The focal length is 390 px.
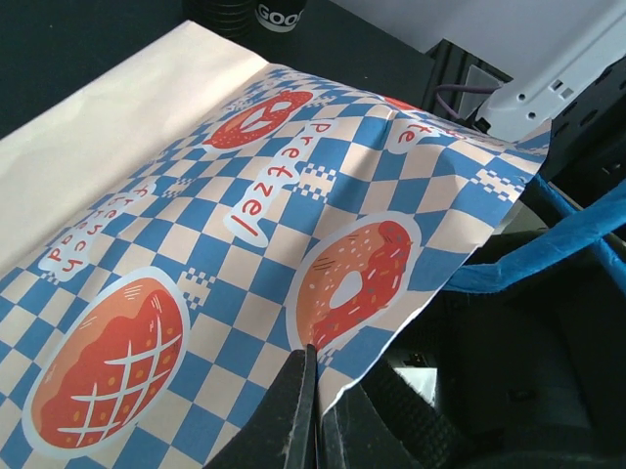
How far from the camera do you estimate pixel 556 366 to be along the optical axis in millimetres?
93

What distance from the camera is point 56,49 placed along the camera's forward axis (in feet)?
1.40

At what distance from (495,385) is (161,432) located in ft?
0.36

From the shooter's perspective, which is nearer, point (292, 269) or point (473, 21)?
point (292, 269)

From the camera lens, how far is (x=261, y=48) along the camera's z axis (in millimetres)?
519

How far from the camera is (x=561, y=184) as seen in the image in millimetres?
132

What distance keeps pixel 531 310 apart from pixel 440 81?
58.0cm

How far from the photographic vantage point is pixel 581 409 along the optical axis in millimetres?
83

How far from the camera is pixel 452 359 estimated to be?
0.12m

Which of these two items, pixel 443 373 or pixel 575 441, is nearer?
pixel 575 441

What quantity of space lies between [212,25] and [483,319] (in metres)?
0.49

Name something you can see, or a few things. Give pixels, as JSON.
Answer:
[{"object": "blue handle", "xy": [548, 244]}]

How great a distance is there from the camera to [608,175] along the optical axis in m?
0.12

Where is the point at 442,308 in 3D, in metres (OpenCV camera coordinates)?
(0.049, 0.027, 0.147)

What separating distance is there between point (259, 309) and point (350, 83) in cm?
47.8

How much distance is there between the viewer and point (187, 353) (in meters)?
0.14

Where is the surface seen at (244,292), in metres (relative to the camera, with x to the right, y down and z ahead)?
(-0.027, 0.022, 0.151)

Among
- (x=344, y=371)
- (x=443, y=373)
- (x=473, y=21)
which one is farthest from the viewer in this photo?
(x=473, y=21)
